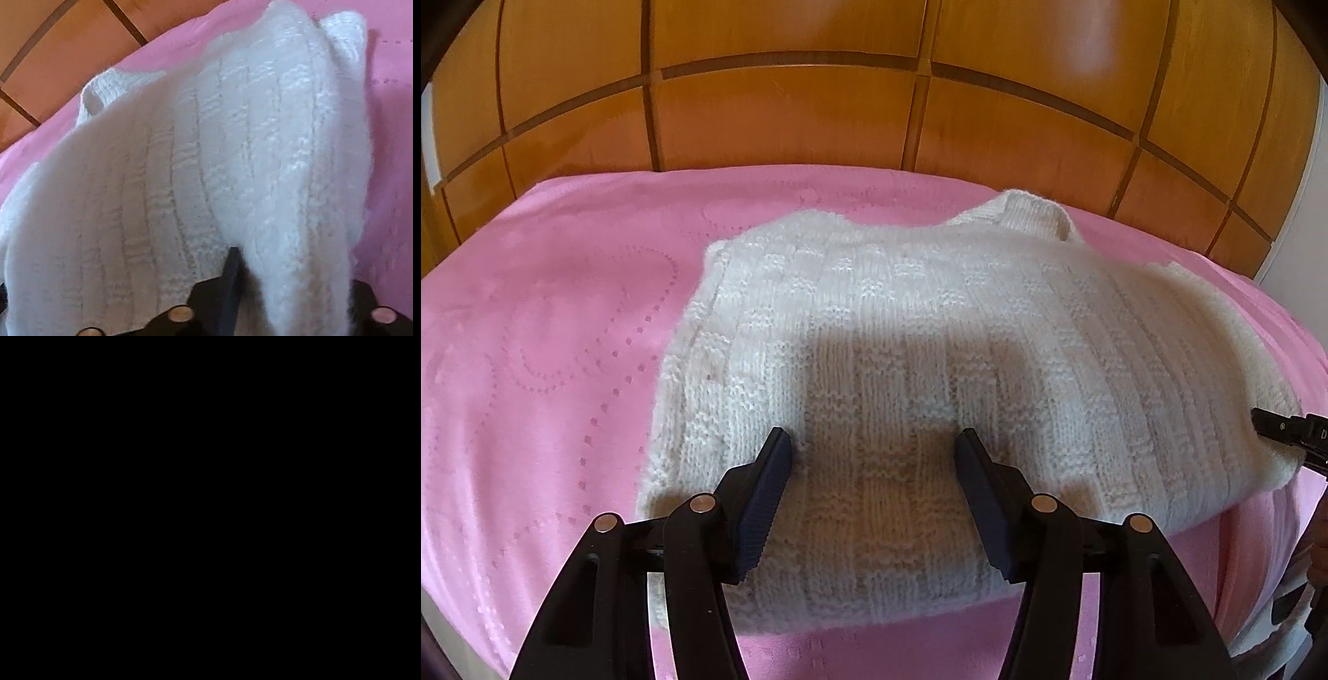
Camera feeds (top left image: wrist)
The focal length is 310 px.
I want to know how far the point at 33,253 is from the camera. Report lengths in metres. Close to 0.192 m.
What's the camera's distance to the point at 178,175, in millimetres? That's 143 mm.
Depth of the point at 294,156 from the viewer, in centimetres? Approximately 10.2 cm.
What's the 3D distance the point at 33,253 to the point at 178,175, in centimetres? Close to 13.7 cm.
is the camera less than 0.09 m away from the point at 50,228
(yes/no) No
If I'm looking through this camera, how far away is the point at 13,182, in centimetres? 56.7 cm, roughly.
